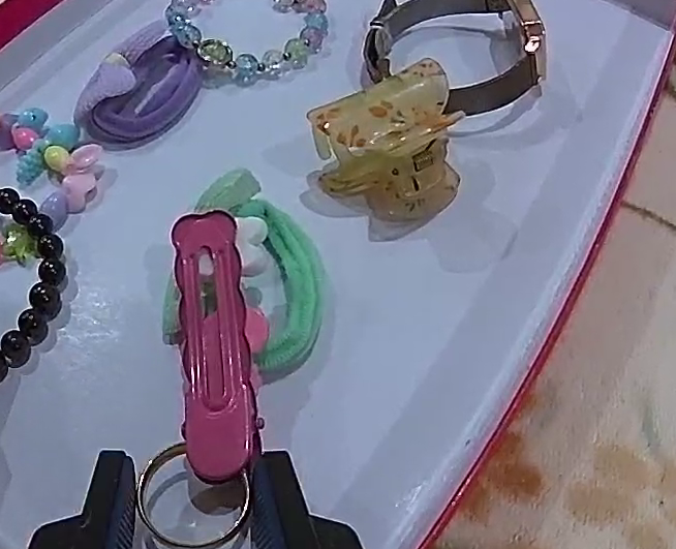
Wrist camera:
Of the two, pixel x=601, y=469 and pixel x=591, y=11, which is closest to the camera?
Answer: pixel x=601, y=469
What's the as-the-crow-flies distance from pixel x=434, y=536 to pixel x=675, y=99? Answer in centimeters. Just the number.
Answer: 17.4
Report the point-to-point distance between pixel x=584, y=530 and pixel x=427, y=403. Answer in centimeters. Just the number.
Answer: 4.6
